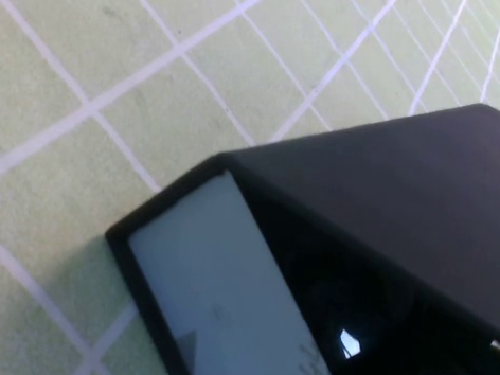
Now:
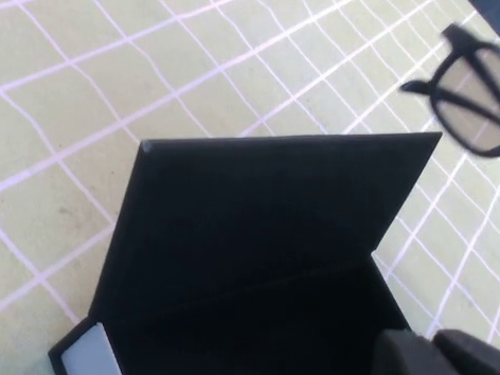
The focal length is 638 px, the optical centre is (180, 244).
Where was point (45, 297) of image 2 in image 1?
[101, 138]
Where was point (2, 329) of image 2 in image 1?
[46, 181]
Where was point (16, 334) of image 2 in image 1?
[68, 190]
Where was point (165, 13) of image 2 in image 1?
out of view
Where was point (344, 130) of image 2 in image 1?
out of view
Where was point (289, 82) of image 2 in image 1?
out of view
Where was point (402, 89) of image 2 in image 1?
out of view
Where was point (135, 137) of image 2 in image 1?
out of view
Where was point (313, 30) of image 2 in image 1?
out of view
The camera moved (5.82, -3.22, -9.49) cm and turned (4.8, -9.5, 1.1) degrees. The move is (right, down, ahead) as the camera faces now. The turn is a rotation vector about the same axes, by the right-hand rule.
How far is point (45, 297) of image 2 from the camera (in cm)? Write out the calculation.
In image 1: (101, 138)
Lens distortion: small
Corrected for the turn = (101, 138) rotated by (-4.8, 9.5, -1.1) degrees = (206, 193)
Shift in x = 206 − 45 = 161 px
Pixels from centre = 206 − 180 = 26 px
Depth = (focal length × move right − pixels from centre × move ahead) ÷ shift = (638 × 5.82 − 26 × (-9.49)) ÷ 161 = (3713.16 − (-246.74)) ÷ 161 = 3959.9 ÷ 161 = 24.6 cm
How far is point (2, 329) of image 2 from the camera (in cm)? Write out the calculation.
In image 1: (46, 181)
Lens distortion: small
Corrected for the turn = (46, 181) rotated by (-4.8, 9.5, -1.1) degrees = (153, 237)
Shift in x = 153 − 2 = 151 px
Pixels from centre = 153 − 180 = -27 px
Depth = (focal length × move right − pixels from centre × move ahead) ÷ shift = (638 × 5.82 − (-27) × (-9.49)) ÷ 151 = (3713.16 − 256.23) ÷ 151 = 3456.93 ÷ 151 = 22.9 cm
